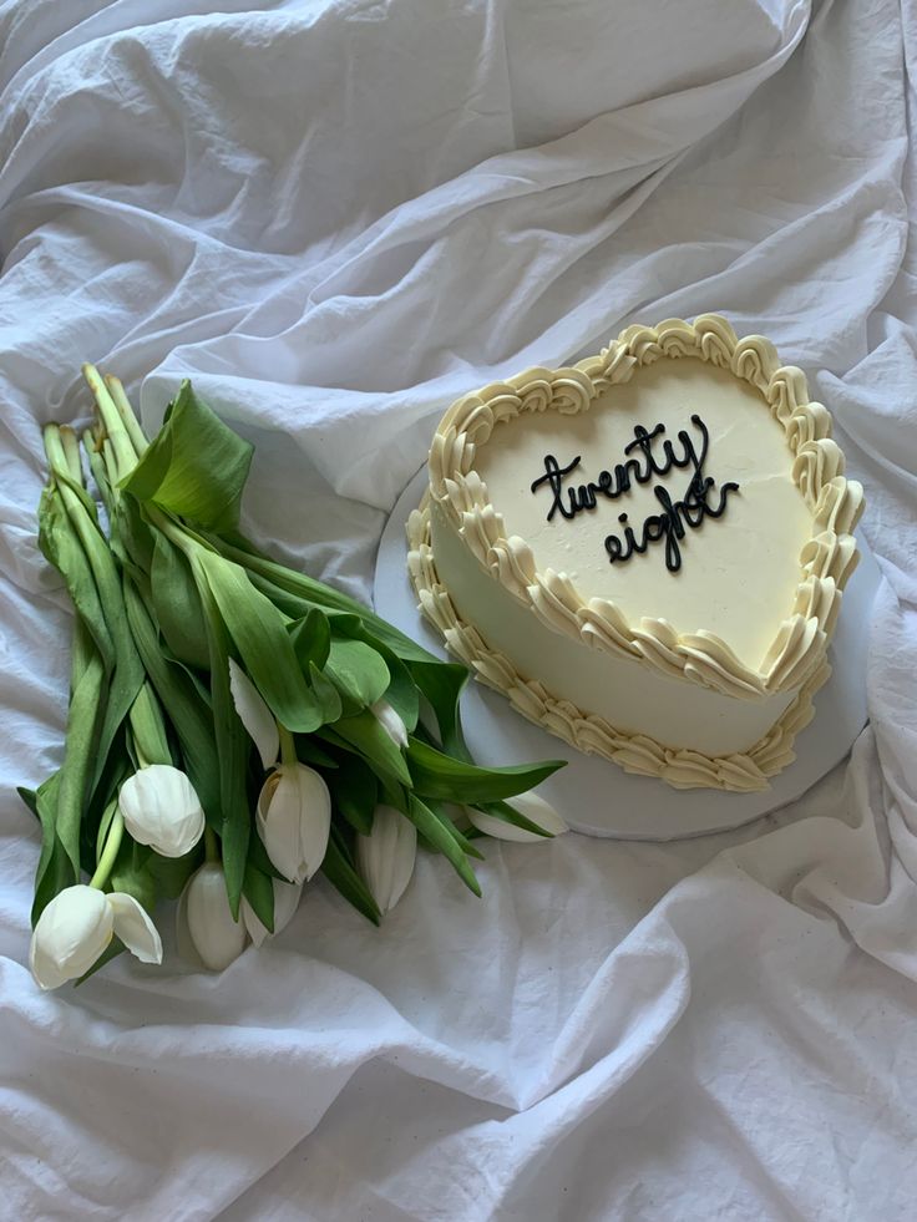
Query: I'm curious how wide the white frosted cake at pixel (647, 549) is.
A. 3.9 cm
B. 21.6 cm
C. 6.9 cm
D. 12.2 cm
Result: B. 21.6 cm
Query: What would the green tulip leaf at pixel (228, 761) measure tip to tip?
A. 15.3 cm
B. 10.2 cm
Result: A. 15.3 cm
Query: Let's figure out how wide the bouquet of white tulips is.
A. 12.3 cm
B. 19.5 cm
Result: B. 19.5 cm
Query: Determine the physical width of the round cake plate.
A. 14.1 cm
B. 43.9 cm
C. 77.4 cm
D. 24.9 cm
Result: D. 24.9 cm
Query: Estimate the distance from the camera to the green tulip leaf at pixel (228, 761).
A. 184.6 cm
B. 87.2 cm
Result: B. 87.2 cm
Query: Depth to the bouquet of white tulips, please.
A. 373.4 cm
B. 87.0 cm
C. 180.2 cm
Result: B. 87.0 cm
